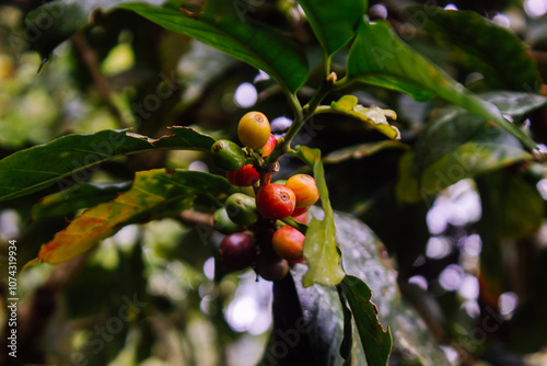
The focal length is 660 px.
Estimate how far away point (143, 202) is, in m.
0.258
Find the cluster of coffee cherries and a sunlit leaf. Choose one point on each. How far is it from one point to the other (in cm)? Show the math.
Cluster of coffee cherries: pixel (259, 204), depth: about 23.7 cm
Sunlit leaf: pixel (131, 210), depth: about 25.7 cm
Gap in the image plane: about 5.0 cm
Depth gap = 25.7 - 23.7 = 2.0 cm
Distance = sqrt(gap in the image plane^2 + depth gap^2) = sqrt(5.0^2 + 2.0^2) = 5.4 cm
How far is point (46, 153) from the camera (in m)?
0.232
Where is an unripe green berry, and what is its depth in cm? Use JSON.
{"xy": [241, 208], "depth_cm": 24.3}
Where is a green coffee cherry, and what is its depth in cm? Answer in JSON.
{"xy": [228, 156], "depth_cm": 22.7}
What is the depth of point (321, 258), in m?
0.207
